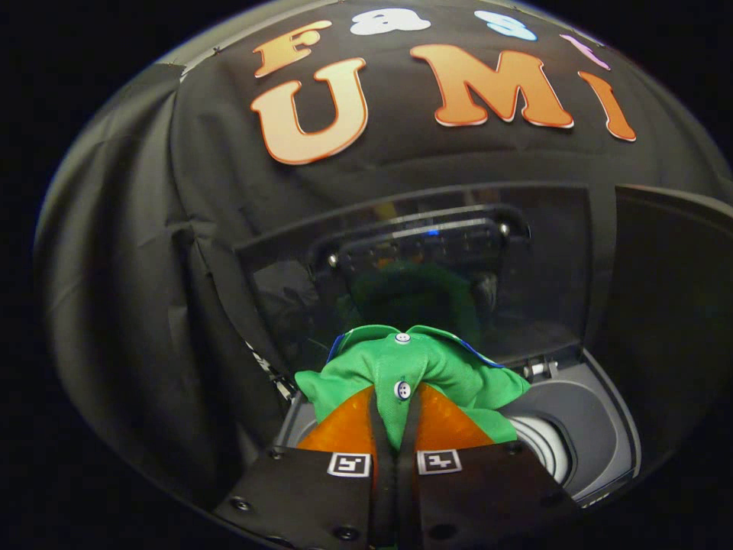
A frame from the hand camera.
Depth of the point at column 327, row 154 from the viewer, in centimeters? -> 52.0 cm
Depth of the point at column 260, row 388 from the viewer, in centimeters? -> 69.7 cm
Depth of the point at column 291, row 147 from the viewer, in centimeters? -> 52.5 cm
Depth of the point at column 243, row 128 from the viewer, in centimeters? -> 51.7 cm
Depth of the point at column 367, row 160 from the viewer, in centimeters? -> 51.1 cm
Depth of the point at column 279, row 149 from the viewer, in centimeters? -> 53.2 cm
